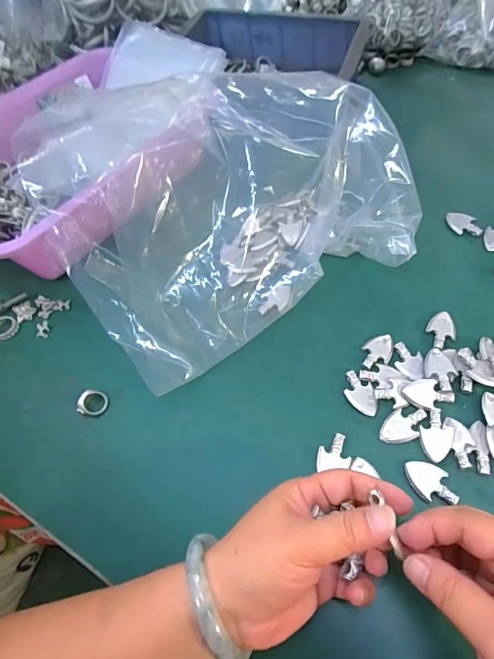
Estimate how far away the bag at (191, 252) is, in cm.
38.6
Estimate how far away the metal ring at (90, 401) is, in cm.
34.7
